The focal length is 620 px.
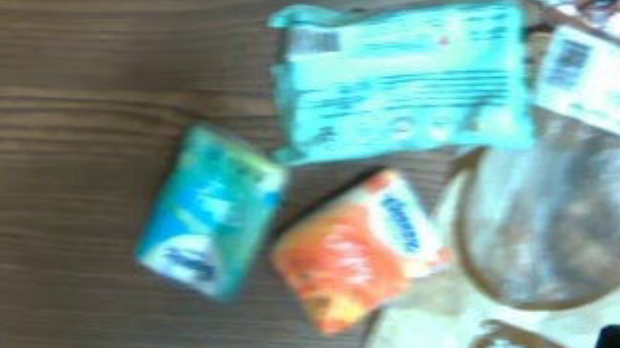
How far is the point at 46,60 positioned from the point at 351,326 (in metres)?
0.211

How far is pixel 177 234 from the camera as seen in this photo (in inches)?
11.80

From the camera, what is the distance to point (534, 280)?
0.991ft

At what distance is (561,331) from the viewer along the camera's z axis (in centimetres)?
30.1

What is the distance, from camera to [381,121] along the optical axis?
0.295 metres

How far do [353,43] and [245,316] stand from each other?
6.07 inches

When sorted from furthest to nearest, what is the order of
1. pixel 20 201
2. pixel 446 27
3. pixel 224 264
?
pixel 20 201 → pixel 224 264 → pixel 446 27

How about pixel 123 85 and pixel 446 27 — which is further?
pixel 123 85

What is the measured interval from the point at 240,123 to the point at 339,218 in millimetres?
71

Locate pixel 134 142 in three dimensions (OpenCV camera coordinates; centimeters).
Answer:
(-9.1, -1.7, 31.8)

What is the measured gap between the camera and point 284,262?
0.304 m

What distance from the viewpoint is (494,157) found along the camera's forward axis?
30.7 cm

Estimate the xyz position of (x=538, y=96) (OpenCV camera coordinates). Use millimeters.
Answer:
(106, -36, 291)

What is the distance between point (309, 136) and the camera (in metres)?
0.298

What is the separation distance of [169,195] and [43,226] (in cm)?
8.0

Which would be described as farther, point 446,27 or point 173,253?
point 173,253

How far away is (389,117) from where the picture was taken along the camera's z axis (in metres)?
0.295

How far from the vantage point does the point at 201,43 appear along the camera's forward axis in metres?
0.311

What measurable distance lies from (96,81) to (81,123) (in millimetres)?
23

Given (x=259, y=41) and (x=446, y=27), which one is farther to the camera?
(x=259, y=41)

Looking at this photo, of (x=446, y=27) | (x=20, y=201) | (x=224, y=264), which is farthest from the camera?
(x=20, y=201)

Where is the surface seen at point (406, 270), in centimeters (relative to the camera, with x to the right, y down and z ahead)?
(4.5, 4.6, 30.2)

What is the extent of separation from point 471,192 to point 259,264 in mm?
116
